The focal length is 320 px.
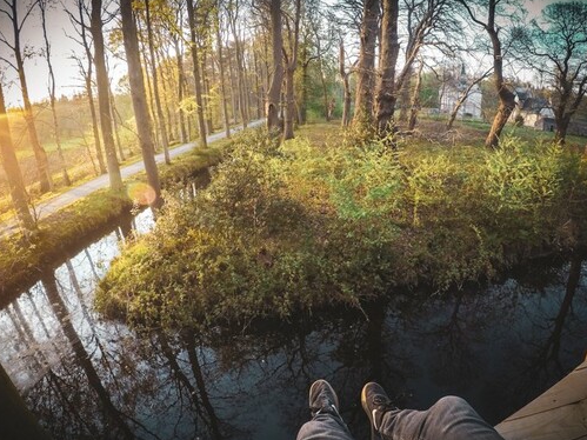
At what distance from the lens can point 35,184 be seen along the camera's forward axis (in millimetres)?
18979

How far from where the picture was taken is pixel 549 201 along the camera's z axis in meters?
7.67

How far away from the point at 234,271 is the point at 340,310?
216 cm

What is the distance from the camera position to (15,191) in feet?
28.1

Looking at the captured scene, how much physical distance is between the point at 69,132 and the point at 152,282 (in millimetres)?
58783

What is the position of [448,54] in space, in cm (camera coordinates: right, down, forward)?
(499, -532, 1059)

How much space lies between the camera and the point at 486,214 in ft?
23.8

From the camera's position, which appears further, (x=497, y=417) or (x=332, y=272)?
(x=332, y=272)

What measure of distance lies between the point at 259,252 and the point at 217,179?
208 cm

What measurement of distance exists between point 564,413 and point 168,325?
5.37m

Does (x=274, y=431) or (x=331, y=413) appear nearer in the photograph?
(x=331, y=413)

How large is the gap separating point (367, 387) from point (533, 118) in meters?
63.2

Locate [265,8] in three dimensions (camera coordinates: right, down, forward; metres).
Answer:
(-1.46, -10.70, 16.41)

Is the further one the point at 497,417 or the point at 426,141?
the point at 426,141

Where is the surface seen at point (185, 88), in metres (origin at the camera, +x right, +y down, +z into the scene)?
(-8.98, -10.80, 26.19)

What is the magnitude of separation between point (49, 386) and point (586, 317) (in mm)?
9058

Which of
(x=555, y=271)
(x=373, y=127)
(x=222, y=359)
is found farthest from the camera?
(x=373, y=127)

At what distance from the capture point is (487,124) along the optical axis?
32140 millimetres

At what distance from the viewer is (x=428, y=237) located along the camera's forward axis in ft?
22.6

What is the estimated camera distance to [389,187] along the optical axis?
715 cm

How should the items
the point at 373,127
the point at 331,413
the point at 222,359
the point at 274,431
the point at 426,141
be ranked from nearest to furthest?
the point at 331,413 → the point at 274,431 → the point at 222,359 → the point at 373,127 → the point at 426,141

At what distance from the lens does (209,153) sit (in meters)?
20.0

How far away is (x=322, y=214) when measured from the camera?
7537 mm
